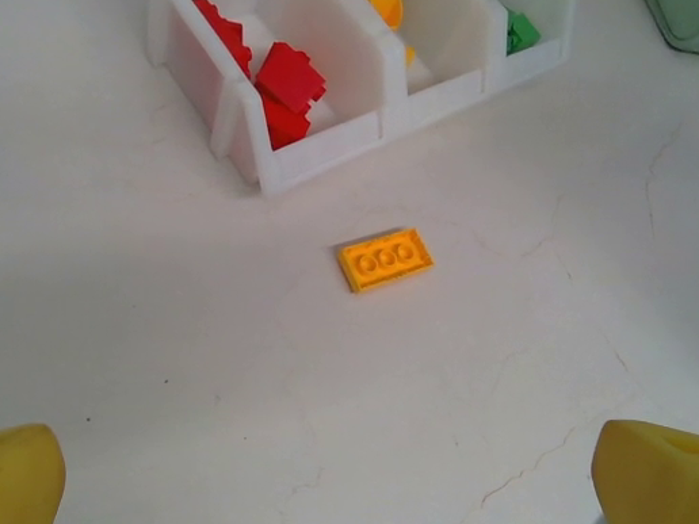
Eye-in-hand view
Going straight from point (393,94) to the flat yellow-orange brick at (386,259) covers 11.6 cm.
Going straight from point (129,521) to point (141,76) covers 28.9 cm.
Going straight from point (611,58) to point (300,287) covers 48.1 cm.
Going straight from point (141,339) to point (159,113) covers 16.3 cm.
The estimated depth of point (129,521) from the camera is 26.1 cm.
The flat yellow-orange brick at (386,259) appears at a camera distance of 37.2 cm.
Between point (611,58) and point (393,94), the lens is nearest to point (393,94).
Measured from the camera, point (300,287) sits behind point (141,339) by 5.0 cm.
